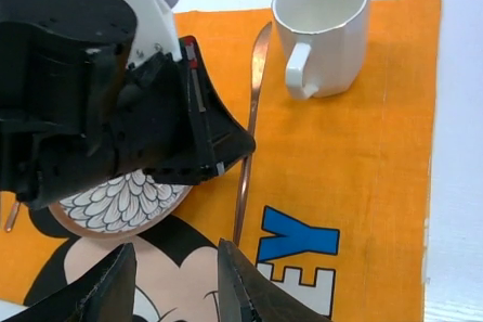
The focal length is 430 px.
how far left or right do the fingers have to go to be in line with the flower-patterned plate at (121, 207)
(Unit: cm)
left by 7.1 cm
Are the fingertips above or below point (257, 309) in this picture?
above
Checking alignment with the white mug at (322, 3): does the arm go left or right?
right
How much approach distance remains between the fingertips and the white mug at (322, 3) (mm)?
roughly 315 mm
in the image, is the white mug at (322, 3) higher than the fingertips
yes
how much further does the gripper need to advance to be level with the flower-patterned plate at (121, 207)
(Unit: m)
roughly 0.219 m
